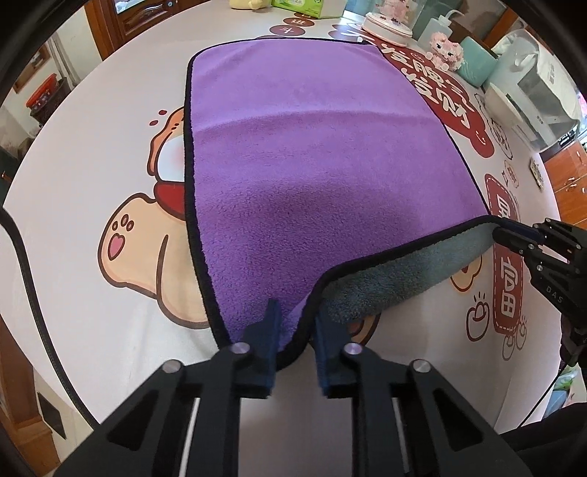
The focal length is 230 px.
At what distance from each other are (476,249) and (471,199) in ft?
0.195

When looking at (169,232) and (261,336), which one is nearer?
(261,336)

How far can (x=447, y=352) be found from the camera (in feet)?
0.471

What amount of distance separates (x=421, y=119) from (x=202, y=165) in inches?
9.51

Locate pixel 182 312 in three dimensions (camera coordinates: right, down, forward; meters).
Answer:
(-0.068, 0.040, 0.125)

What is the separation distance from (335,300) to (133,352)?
0.460ft

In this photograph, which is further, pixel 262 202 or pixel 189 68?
pixel 189 68

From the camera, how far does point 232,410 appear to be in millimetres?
51

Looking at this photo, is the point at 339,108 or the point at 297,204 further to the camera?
the point at 339,108

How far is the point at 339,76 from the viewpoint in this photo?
19.6 centimetres

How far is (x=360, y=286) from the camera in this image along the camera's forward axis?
0.449ft

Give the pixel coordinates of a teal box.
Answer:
[477, 66]

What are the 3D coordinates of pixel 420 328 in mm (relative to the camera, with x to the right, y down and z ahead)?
(99, 61, 145)

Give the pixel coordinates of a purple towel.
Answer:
[312, 146]

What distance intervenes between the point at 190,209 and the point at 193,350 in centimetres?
9.1

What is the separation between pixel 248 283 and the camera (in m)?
0.131

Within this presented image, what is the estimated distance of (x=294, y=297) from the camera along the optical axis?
13.4cm

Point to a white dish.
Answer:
(386, 27)

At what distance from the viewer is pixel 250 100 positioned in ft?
0.547

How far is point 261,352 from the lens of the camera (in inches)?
3.11
